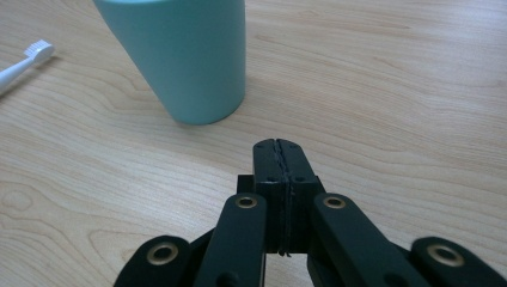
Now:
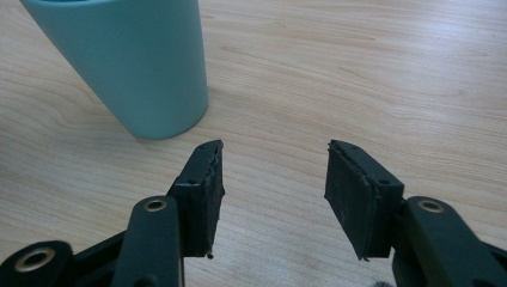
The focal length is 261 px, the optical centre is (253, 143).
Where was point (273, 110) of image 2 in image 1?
[307, 99]
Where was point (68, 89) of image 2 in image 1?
[113, 76]
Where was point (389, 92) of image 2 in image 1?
[423, 83]
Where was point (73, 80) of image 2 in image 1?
[116, 68]
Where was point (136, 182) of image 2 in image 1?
[182, 164]
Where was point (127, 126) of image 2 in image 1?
[171, 112]
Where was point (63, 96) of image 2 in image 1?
[109, 83]
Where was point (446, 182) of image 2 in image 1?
[481, 172]
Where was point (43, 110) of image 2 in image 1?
[92, 96]
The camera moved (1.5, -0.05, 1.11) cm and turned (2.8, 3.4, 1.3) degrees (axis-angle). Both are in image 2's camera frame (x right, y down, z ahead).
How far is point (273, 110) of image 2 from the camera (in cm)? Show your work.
Same point in image 1: (307, 99)
Lens distortion: small
With the camera's turn undone = (307, 99) rotated by (-2.8, -3.4, -1.3) degrees = (290, 111)
Disparity in x = 290 - 273 = 17 px
Pixels from centre = 290 - 253 = 37 px
Depth = (focal length × move right - pixels from centre × move ahead) / disparity = (261 × 1.5 - 37 × 1.11) / 17 = (391.5 - 41.07) / 17 = 350.43 / 17 = 20.6 cm
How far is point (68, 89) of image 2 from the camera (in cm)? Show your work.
Same point in image 1: (113, 76)
Lens distortion: small
With the camera's turn undone = (113, 76) rotated by (-2.8, -3.4, -1.3) degrees = (93, 91)
Disparity in x = 93 - 68 = 25 px
Pixels from centre = 93 - 253 = -160 px
Depth = (focal length × move right - pixels from centre × move ahead) / disparity = (261 × 1.5 - (-160) × 1.11) / 25 = (391.5 - (-177.6)) / 25 = 569.1 / 25 = 22.8 cm
